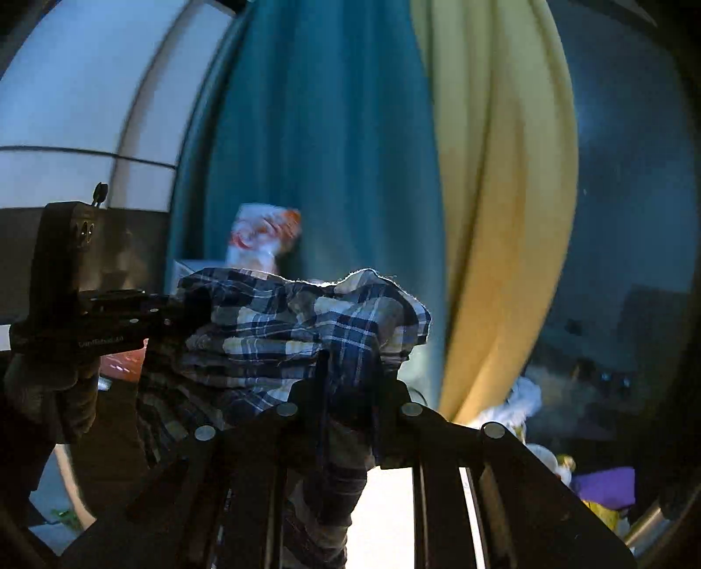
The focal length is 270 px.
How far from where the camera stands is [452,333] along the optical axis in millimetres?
430

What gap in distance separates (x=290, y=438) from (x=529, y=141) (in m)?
0.425

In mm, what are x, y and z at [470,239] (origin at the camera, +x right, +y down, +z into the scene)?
(205, -80, 405)

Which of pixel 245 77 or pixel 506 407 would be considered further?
pixel 245 77

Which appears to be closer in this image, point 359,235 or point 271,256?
point 359,235

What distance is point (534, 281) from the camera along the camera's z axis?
12.52 inches

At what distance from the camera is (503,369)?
0.372 metres

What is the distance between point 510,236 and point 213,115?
73.3cm

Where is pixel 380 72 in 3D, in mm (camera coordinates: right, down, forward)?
(63, -397, 376)

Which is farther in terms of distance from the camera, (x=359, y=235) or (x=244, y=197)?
(x=244, y=197)

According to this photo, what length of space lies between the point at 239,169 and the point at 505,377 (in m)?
0.734

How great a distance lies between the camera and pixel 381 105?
0.389 metres

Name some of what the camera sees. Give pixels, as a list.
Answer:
- pants (306, 323)

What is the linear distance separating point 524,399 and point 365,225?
16.65 inches

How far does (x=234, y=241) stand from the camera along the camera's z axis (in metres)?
0.601

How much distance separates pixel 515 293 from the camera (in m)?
0.335

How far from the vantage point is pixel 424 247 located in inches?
14.77

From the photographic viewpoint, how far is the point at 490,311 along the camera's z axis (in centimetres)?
38.4
